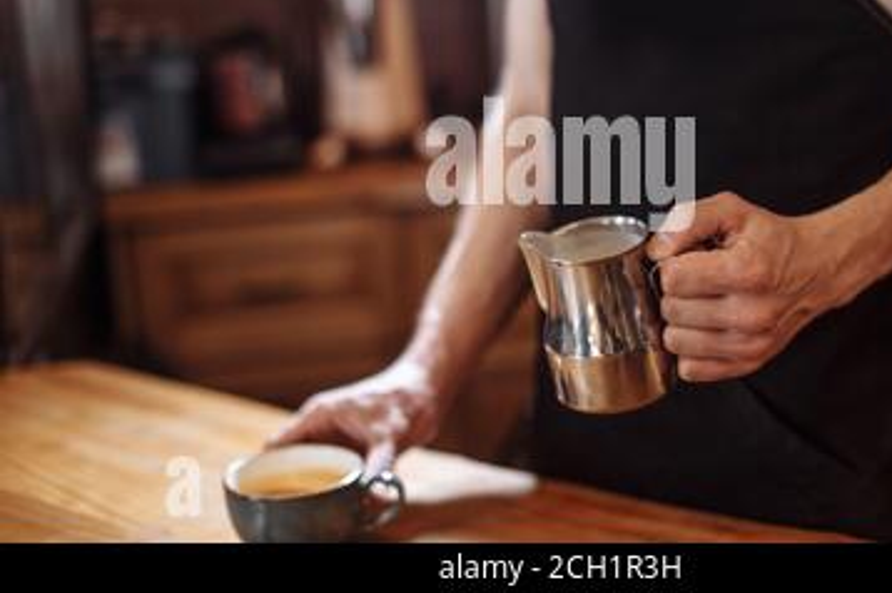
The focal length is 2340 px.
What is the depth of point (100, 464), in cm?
171.1
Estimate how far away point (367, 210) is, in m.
2.82
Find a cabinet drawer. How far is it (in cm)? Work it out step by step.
Location: (265, 270)
Opposite edges: (140, 280), (392, 257)
Apparent size = √((392 - 140)² + (280 - 257)²) = 253 px
Actual size ≈ 30.2 cm
Depth = focal length · actual size / apparent size = 2340 · 30.2 / 253 = 279.3 cm
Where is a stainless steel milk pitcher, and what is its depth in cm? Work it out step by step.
Location: (601, 315)
Opposite edges: (579, 222), (624, 412)
Apparent size = √((624 - 579)² + (412 - 222)²) = 195 px
Actual size ≈ 11.9 cm
Depth = focal length · actual size / apparent size = 2340 · 11.9 / 195 = 142.8 cm
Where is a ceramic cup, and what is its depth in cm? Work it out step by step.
Location: (315, 507)
Opposite edges: (227, 497), (404, 497)
Apparent size = 404 - 227 = 177 px
Actual size ≈ 11.6 cm
Depth = focal length · actual size / apparent size = 2340 · 11.6 / 177 = 153.4 cm
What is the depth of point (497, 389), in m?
2.86
